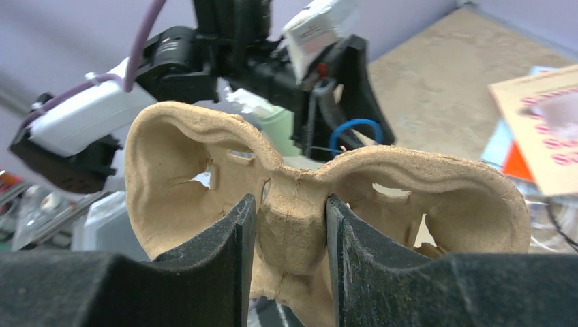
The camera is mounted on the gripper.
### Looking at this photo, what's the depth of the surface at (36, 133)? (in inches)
Approx. 14.0 inches.

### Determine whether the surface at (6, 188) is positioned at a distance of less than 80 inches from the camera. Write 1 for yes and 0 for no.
1

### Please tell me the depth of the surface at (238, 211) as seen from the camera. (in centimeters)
Approx. 11.4 centimeters.

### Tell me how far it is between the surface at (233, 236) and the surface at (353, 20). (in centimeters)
Approx. 20.7 centimeters.

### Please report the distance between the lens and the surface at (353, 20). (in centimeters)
Approx. 23.2 centimeters.

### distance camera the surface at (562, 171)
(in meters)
Approx. 0.479 meters.

